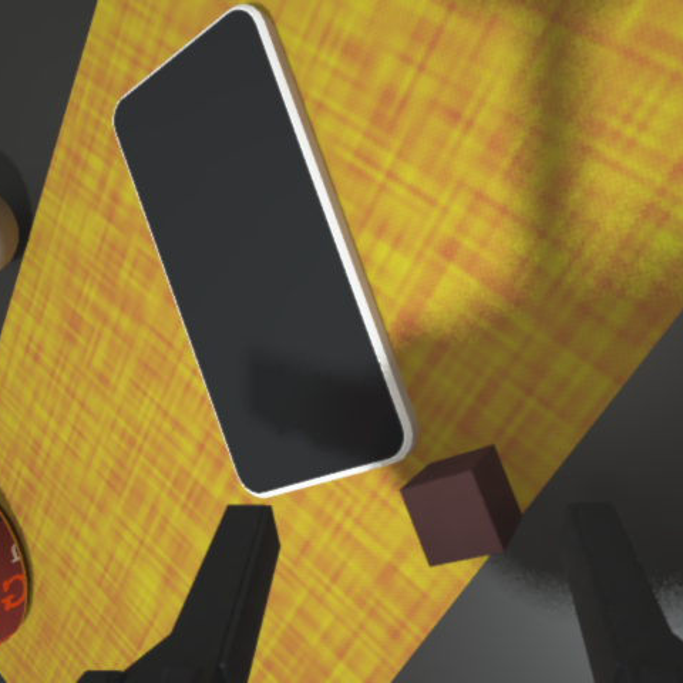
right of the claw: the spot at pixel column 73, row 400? No
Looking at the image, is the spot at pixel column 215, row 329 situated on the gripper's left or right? left
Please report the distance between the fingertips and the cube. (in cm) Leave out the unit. 1.3
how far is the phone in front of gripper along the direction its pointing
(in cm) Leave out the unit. 6.9
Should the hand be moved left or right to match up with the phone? left
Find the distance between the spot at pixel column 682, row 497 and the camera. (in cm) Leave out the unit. 13.9
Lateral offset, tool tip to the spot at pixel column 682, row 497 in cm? right: 6.8
